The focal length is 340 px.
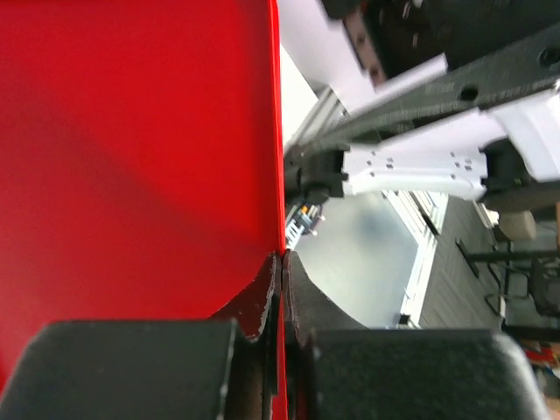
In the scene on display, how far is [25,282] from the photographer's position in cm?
17.2

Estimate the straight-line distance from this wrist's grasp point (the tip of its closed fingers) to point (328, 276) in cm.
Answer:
55.3

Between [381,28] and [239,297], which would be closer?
[239,297]

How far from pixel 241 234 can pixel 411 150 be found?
42.2 centimetres

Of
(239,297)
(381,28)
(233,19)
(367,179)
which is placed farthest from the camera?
(367,179)

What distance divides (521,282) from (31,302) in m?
4.26

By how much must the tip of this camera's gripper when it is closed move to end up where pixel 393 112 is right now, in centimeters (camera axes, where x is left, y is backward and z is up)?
(-5.1, -0.6, 6.3)

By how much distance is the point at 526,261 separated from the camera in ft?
11.23

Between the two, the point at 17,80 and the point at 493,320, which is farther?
the point at 493,320

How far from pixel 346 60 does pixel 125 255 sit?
2.287 ft

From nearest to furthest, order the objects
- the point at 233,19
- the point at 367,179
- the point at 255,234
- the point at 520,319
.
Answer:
the point at 233,19
the point at 255,234
the point at 367,179
the point at 520,319

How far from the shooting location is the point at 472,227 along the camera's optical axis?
3397mm

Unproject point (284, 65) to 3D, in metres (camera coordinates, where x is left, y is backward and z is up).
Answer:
(0.001, -0.691, 0.295)

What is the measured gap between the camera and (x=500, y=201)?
467 millimetres

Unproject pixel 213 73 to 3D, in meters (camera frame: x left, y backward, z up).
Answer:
(0.028, -0.133, 0.054)

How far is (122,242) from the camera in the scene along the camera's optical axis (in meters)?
0.16

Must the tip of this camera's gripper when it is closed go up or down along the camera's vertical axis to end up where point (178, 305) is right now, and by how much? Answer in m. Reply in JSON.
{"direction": "down", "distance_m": 0.027}

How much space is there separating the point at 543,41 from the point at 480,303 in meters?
3.67

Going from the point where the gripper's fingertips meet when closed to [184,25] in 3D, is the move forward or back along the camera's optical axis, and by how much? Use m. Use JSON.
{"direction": "back", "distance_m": 0.020}

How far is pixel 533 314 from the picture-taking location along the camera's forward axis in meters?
3.27

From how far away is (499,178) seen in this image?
0.46 m

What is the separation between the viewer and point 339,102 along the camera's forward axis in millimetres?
806

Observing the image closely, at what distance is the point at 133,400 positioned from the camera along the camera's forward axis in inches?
1.15

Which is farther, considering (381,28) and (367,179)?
(367,179)

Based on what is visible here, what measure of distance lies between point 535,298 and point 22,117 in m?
4.00

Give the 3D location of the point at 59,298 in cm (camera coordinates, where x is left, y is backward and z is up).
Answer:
(11.5, -17.3, -4.5)

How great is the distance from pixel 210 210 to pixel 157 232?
0.092ft
